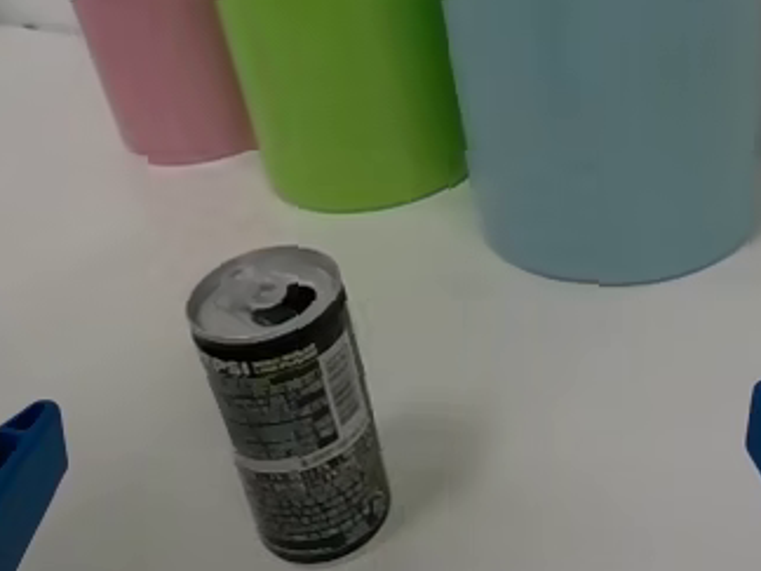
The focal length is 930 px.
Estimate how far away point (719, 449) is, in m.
0.348
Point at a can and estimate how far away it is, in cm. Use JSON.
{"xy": [280, 351], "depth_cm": 29.0}
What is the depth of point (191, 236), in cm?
56.5
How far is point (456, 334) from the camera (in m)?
0.437
